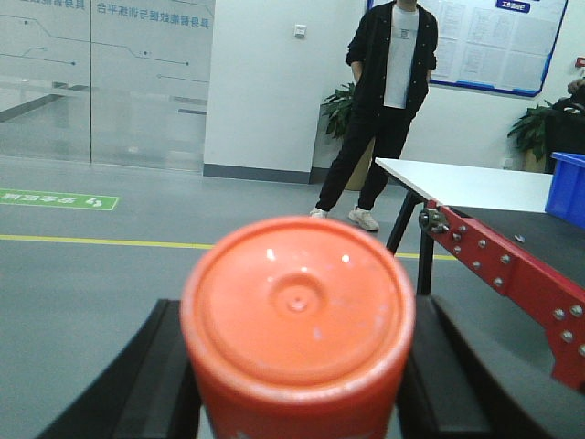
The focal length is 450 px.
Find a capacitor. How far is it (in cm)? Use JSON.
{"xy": [297, 315], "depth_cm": 8.4}
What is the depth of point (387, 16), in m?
2.608
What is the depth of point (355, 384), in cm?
7.5
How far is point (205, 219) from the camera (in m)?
3.013
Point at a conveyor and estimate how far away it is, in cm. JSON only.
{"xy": [530, 233], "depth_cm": 96.5}
